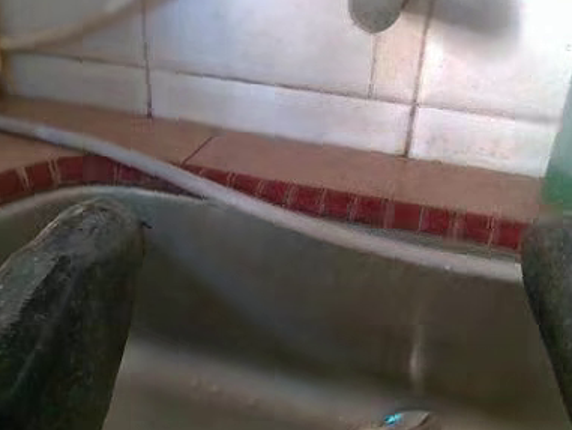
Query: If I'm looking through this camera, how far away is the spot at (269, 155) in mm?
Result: 404 millimetres.
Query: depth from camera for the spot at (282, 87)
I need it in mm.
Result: 412 millimetres.
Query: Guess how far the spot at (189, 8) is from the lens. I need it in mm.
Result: 401 millimetres.
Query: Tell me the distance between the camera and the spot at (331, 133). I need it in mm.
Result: 418 millimetres.
